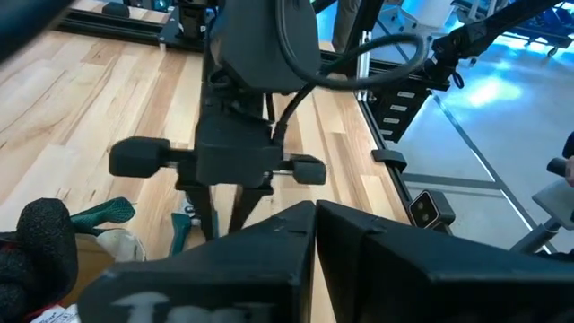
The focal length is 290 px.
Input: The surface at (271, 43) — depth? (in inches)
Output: ~6.6 inches.
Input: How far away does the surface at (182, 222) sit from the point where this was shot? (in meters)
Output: ~0.333 meters.
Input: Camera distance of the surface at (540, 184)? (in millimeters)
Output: ~2093 millimeters.
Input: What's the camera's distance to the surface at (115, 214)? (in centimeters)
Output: ~17.5 centimeters.
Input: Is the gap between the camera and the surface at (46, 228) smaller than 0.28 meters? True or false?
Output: True.
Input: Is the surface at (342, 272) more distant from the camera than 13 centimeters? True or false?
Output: False.
